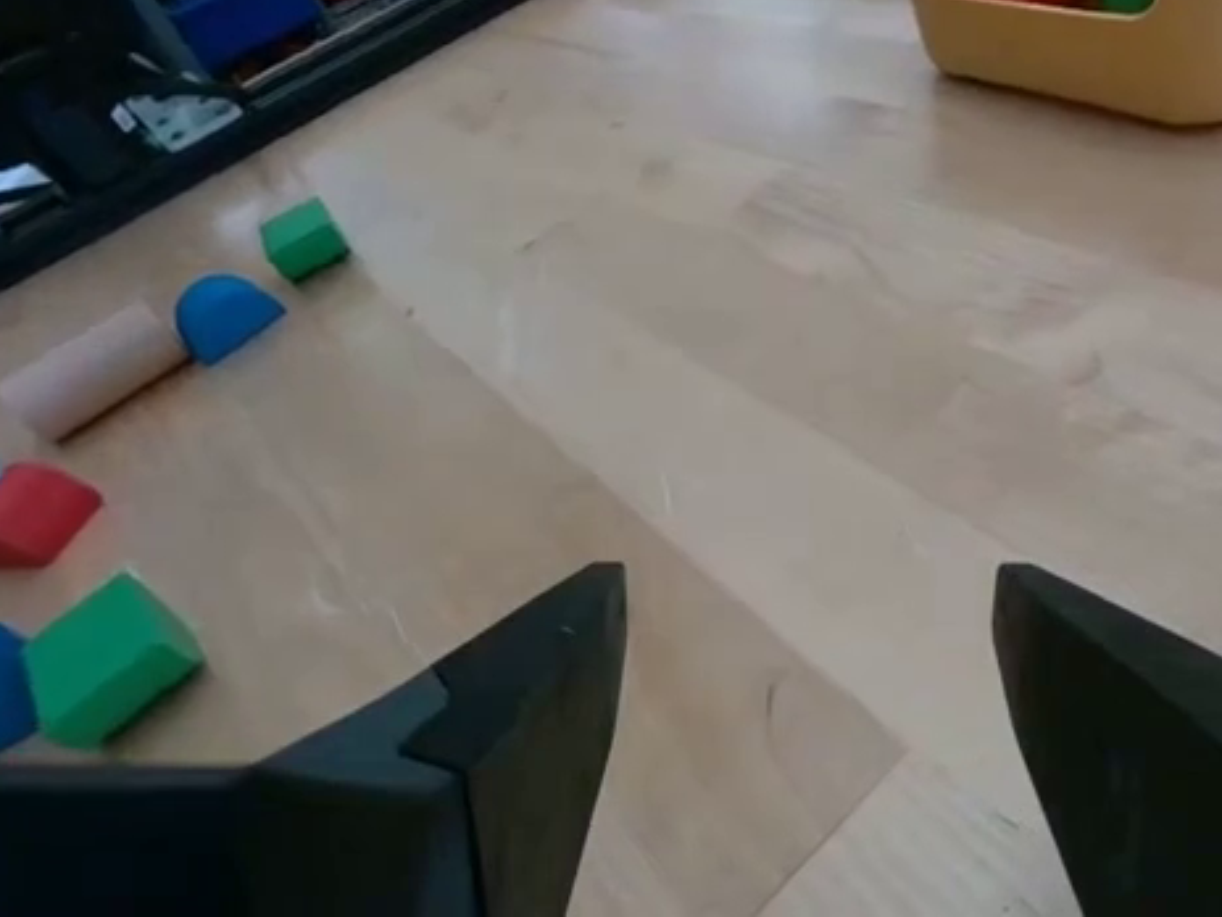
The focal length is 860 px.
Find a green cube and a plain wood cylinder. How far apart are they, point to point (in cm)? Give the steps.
Green cube: at (111, 654), depth ≈ 20.7 cm
Plain wood cylinder: at (106, 362), depth ≈ 33.1 cm
Offset across the image ≈ 12.4 cm
Depth offset = 33.1 - 20.7 = 12.4 cm
Total distance = √(offset across the image² + depth offset²) = √(12.4² + 12.4²) = 17.5 cm
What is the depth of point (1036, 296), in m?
0.23
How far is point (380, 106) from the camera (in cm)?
52.9
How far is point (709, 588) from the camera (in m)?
0.20
